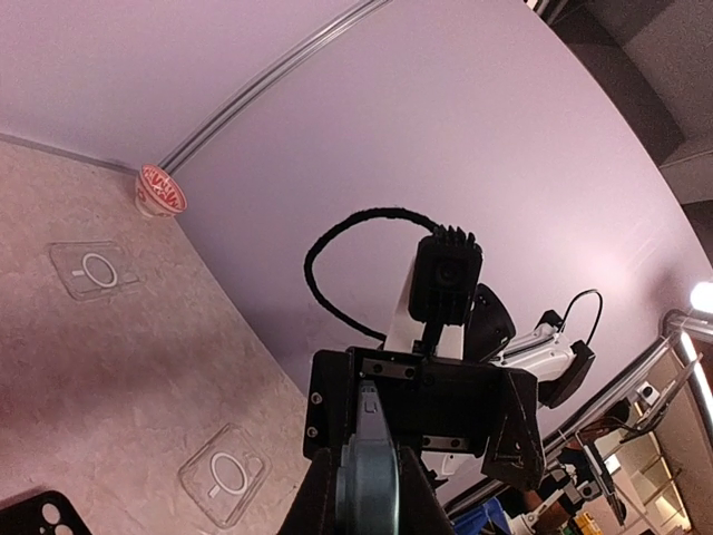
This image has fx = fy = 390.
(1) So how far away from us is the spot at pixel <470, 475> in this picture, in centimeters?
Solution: 78.8 cm
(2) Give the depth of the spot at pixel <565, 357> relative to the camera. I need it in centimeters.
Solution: 45.5 cm
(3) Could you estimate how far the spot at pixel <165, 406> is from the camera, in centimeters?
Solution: 38.9 cm
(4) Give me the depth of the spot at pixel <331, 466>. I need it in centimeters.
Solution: 8.0 cm
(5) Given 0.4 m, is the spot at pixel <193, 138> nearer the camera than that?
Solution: No
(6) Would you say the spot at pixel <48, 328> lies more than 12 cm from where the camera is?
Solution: Yes
